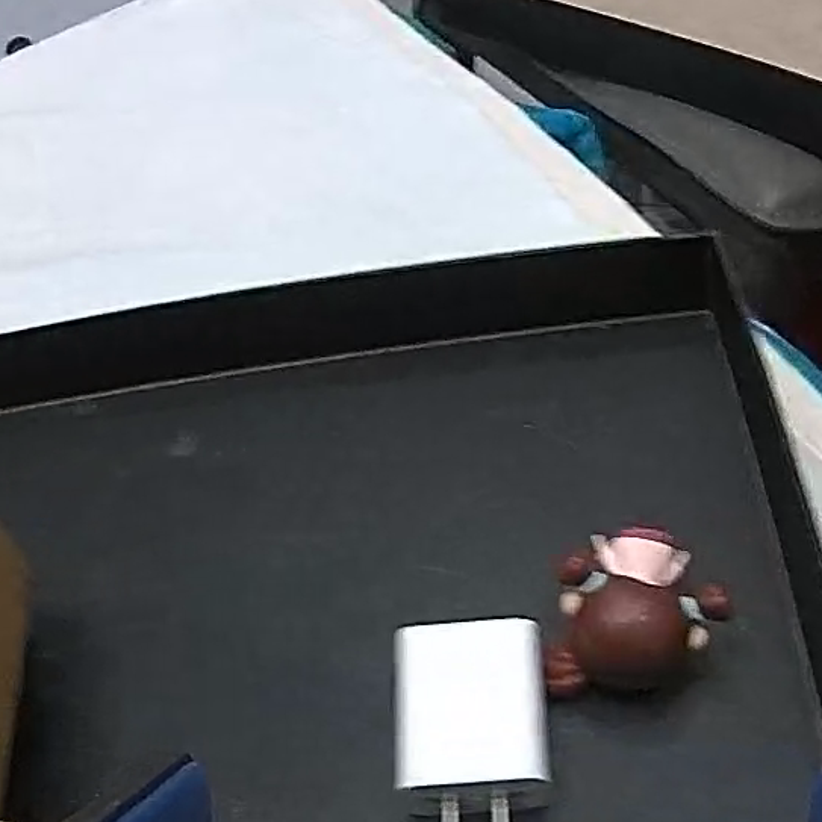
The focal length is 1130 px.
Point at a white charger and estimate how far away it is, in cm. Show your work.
Location: (471, 704)
Edges: (463, 621), (475, 810)
Span in the image = √((475 − 463)² + (810 − 621)²) = 189 px
Physical span ≈ 4.8 cm
Distance = focal length × physical span / span in the image = 1130 × 4.8 / 189 = 28.7 cm
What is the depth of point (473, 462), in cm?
34.3
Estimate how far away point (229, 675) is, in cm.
30.3
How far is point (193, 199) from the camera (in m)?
0.47
